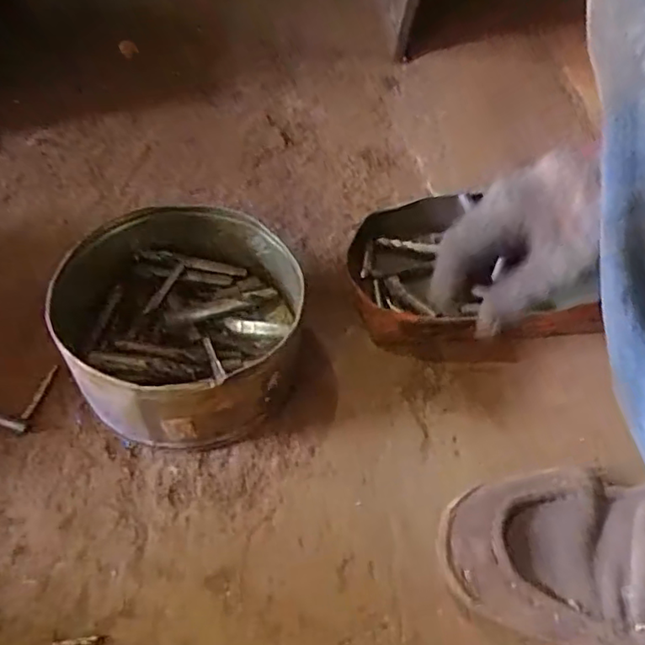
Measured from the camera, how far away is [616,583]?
0.357m

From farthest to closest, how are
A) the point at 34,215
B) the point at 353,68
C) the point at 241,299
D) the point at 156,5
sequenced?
the point at 353,68 > the point at 156,5 > the point at 34,215 > the point at 241,299

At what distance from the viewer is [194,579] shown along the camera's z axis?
406mm

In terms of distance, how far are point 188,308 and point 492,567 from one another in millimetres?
301

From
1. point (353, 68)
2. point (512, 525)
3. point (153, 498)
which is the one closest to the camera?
point (512, 525)

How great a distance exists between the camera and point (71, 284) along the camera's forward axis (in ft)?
1.662

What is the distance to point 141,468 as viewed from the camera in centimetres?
45.1

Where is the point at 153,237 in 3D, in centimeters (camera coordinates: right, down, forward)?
(-14.5, -7.2, 50.9)

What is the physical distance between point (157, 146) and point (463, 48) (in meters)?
0.433

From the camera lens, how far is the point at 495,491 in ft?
1.342

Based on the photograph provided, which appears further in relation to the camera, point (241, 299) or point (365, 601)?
point (241, 299)

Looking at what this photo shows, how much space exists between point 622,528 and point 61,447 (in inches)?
15.75

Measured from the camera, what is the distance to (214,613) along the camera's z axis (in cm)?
39.4

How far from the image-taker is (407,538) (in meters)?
0.431

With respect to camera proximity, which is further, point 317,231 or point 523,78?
point 523,78

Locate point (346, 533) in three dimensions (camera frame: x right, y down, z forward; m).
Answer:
(0.017, 0.153, 0.432)

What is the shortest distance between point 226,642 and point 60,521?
0.145m

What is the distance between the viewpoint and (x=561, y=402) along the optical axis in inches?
19.19

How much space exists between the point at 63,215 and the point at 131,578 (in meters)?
0.375

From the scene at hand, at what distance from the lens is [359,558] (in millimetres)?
422

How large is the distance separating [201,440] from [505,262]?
258 millimetres

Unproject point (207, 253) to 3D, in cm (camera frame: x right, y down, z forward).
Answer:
(-10.3, -6.2, 53.2)

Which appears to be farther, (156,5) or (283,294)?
(156,5)
